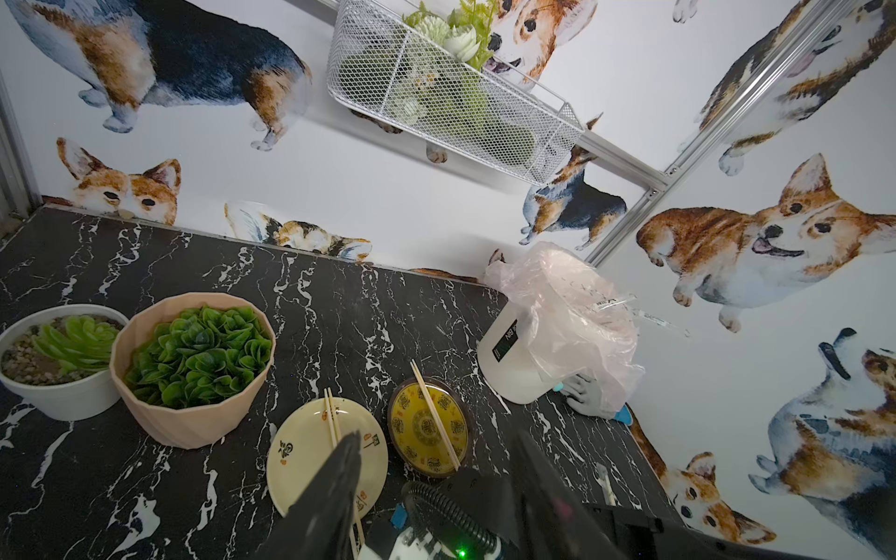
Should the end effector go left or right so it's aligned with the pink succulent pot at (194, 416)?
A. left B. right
A
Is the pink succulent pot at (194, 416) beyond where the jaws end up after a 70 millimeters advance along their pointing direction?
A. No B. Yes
B
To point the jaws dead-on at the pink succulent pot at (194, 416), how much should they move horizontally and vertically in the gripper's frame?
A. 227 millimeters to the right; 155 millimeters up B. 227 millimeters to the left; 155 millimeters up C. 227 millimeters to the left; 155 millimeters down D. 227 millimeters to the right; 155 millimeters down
C
